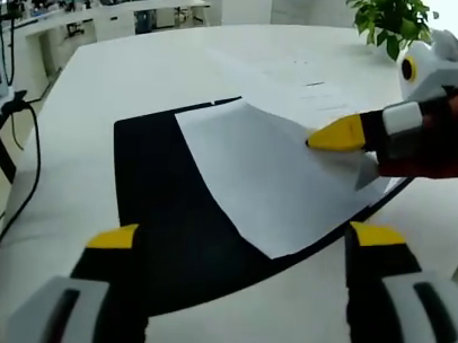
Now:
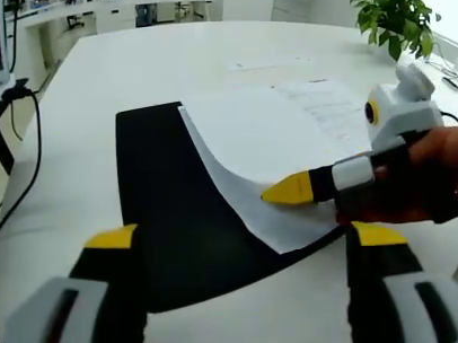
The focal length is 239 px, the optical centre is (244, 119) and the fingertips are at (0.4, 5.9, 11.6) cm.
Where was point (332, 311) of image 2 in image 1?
[330, 312]
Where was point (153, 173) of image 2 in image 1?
[151, 180]
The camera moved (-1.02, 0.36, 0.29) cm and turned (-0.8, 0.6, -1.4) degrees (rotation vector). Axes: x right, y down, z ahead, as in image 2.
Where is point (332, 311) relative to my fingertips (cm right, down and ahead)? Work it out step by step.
Same point in image 1: (330, 312)
Lens distortion: too large to triangulate
Estimated depth ≈ 14.7 cm
Right of the camera ≈ 7.7 cm
Down from the camera ≈ 16.8 cm
Offset = (right, down, depth) - fingertips = (7.7, 16.8, 14.7) - (0.4, 5.9, 11.6) = (7.3, 10.9, 3.1) cm
Would closing now pinch that exact spot? no
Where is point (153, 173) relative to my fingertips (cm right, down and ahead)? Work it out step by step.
Same point in image 1: (151, 180)
Lens distortion: small
Without the rotation = (151, 180) rotated by (0.8, -0.6, 1.4) degrees = (147, 174)
Disparity in x = 147 - 153 = -6 px, too small to triangulate
Estimated depth ≈ 27.1 cm
Right of the camera ≈ -11.0 cm
Down from the camera ≈ 6.5 cm
Offset = (right, down, depth) - fingertips = (-11.0, 6.5, 27.1) - (0.4, 5.9, 11.6) = (-11.4, 0.6, 15.5) cm
Would closing now pinch that exact spot? no
